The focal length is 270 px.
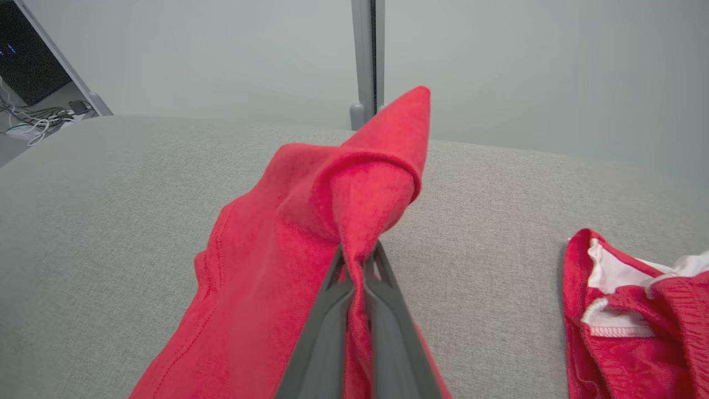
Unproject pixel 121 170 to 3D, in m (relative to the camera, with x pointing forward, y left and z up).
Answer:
(0.369, 0.322, 0.071)

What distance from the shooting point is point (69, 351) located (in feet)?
0.70

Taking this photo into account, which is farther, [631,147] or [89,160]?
[631,147]

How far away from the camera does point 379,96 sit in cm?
64.9

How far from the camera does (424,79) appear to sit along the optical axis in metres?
0.59

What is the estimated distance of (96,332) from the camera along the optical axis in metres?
0.22

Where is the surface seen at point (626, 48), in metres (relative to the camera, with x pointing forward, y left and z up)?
(0.448, -0.475, 0.304)

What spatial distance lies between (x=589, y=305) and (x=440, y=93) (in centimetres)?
54.0

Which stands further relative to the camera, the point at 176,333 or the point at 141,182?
the point at 141,182

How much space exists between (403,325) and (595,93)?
699 mm

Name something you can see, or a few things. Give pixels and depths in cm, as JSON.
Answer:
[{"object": "red cloth", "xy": [310, 233], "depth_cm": 12.3}]

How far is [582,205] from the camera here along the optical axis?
0.27m

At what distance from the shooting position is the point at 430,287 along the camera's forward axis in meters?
0.22

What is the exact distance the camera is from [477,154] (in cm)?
34.5

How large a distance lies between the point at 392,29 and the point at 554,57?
12.15 inches

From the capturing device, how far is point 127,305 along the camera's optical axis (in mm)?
231

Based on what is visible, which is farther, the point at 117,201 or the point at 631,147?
the point at 631,147

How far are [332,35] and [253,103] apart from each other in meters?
0.31
